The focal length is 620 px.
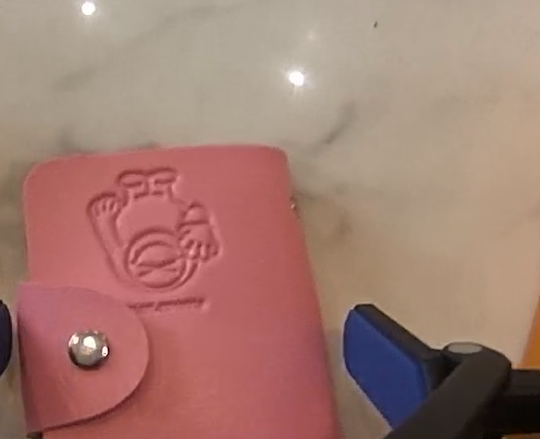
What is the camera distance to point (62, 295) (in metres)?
0.130

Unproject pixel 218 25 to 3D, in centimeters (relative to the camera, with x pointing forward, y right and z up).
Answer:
(20.9, -1.7, 6.7)

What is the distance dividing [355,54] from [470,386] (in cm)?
15.4

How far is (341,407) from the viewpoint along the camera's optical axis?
0.168 m

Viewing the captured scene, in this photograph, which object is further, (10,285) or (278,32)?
(278,32)

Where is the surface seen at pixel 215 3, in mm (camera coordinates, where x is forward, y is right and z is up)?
(213, -18, 76)

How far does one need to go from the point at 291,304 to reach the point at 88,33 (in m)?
0.120

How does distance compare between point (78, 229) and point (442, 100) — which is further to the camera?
point (442, 100)

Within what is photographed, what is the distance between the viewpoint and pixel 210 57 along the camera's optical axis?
8.03 inches

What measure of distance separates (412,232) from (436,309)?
2.5 cm

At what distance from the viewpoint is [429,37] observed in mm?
225

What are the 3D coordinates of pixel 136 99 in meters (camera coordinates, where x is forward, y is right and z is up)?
(0.193, -0.042, 0.038)

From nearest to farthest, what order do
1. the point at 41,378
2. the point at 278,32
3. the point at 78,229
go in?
the point at 41,378
the point at 78,229
the point at 278,32

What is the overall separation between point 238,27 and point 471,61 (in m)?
0.090

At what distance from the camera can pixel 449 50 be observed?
0.225 metres

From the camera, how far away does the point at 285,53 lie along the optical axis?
210mm

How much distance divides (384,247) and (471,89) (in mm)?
74

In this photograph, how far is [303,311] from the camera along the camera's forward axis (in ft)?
0.462

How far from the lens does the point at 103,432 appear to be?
0.122 meters

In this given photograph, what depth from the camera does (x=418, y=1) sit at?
0.232 m

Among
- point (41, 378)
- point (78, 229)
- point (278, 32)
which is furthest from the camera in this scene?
point (278, 32)

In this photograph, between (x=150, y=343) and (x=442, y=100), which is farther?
(x=442, y=100)

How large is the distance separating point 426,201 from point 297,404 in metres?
0.092
